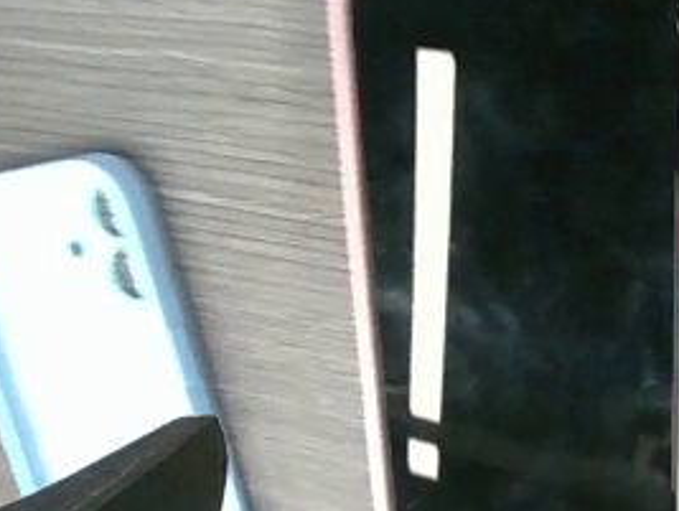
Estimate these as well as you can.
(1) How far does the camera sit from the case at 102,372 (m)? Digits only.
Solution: 0.304
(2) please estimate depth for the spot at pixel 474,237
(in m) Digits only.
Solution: 0.219
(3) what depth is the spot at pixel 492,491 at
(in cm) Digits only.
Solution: 23.3
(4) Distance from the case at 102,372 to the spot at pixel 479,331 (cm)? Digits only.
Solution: 12.9
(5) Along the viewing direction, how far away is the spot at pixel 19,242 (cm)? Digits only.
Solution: 30.8
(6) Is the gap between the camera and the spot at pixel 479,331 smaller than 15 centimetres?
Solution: no
